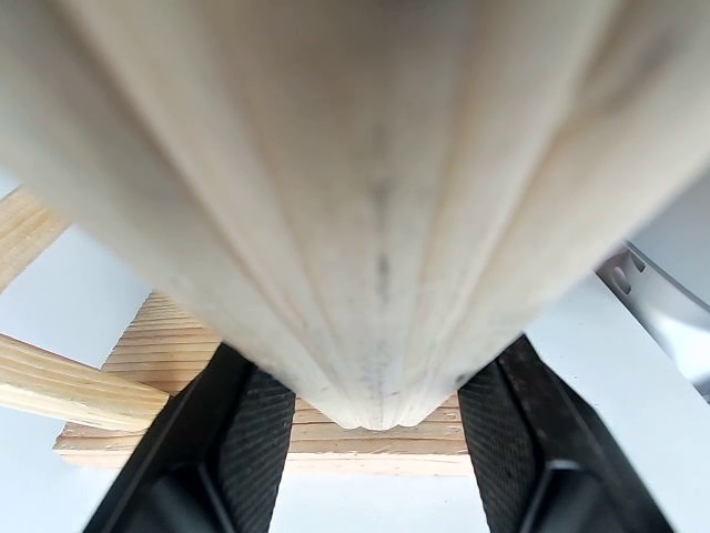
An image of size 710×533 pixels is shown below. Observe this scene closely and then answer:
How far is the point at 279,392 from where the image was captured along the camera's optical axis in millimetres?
72

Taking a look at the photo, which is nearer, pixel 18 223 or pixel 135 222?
pixel 135 222

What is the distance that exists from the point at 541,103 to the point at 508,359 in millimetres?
45

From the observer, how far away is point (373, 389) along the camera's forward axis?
0.234 feet

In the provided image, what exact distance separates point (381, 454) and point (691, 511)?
144 mm

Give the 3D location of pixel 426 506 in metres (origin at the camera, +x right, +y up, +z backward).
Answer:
(0.028, -0.104, -0.161)

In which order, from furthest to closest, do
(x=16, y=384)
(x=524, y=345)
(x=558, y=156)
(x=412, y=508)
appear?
(x=412, y=508), (x=16, y=384), (x=524, y=345), (x=558, y=156)

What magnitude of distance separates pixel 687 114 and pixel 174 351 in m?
0.219

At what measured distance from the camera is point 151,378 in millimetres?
182

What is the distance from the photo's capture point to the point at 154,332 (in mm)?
206

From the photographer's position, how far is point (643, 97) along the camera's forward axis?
0.111 ft

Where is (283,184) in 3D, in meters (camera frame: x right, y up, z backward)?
(-0.010, 0.012, -0.038)

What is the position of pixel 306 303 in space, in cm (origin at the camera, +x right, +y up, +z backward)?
(-1.0, -0.2, -5.3)

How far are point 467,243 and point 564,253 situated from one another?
0.015 meters

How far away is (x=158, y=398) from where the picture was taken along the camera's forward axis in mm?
167

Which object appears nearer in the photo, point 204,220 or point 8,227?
point 204,220

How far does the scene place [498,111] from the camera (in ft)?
0.110

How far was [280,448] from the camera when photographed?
0.075 meters

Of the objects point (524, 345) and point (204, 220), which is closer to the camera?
point (204, 220)

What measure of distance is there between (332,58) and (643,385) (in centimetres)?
23.6

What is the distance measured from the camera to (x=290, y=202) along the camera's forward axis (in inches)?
1.57

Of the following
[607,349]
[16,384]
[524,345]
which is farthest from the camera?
[607,349]

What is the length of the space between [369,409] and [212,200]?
0.199 feet
